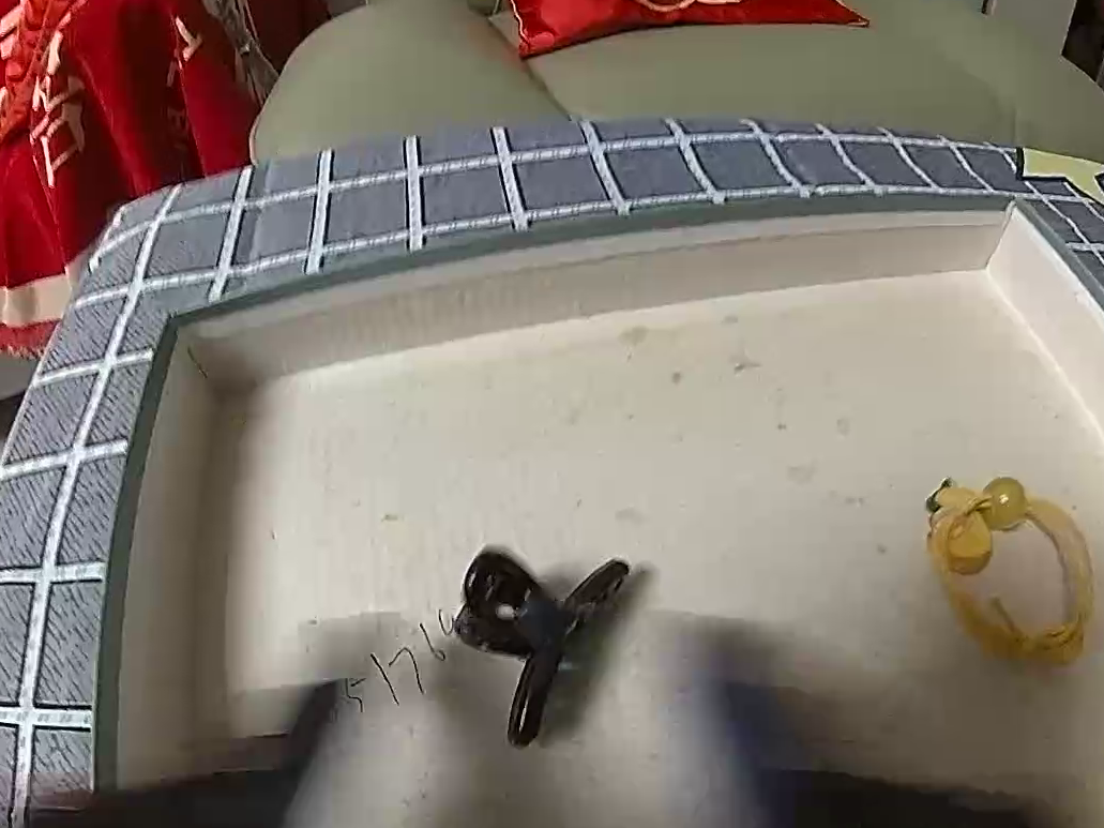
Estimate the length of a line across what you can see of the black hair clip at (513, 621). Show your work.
Real span: about 2.3 cm
Edges: (462, 593), (566, 651)
Span in the image = sqrt((566 - 462)^2 + (651 - 593)^2) = 119 px
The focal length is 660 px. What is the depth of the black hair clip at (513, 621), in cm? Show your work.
Depth = focal length * real span / span in the image = 660 * 2.3 / 119 = 12.8 cm
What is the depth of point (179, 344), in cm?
16.5
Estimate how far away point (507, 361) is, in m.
0.187
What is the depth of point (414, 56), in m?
0.493
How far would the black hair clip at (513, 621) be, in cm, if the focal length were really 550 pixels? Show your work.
Depth = focal length * real span / span in the image = 550 * 2.3 / 119 = 10.6 cm
